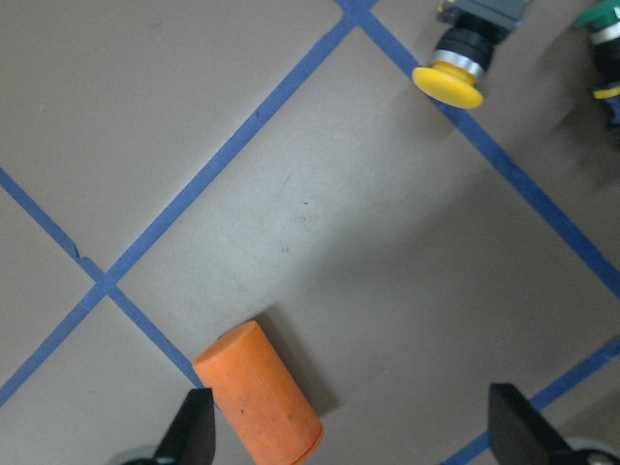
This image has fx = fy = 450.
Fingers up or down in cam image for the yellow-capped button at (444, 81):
up
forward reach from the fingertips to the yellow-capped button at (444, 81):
2.9 inches
